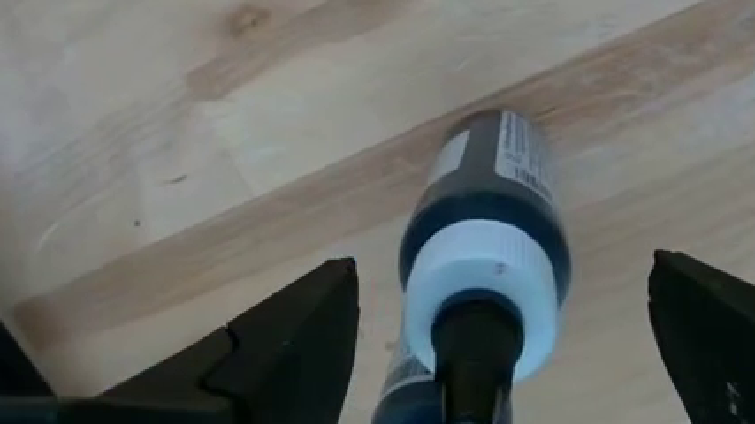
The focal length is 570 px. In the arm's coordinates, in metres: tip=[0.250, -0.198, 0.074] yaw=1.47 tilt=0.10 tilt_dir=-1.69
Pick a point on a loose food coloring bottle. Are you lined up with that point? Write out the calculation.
Loose food coloring bottle: at (481, 269)
Spot straight below the gripper: (499, 268)
Gap right in the picture ≈ -0.003 m
Gap up in the picture ≈ 0.003 m
Picture right, in the arm's axes = (cos(yaw), sin(yaw)) = (cos(1.47), sin(1.47)) = (0.101, 0.995)
Picture up, in the arm's axes = (-sin(yaw), cos(yaw)) = (-0.995, 0.101)
Move = gap right · picture right + gap up · picture up = -0.003 · (0.101, 0.995) + 0.003 · (-0.995, 0.101) = (-0.003, -0.003) m
New position = tip + move = (0.250, -0.198) + (-0.003, -0.003) = (0.247, -0.201) m
Distance to move = √((-0.003)² + (-0.003)²) = 0.004 m
Lined up (within 0.02 m)? 0.004 < 0.02, so yes
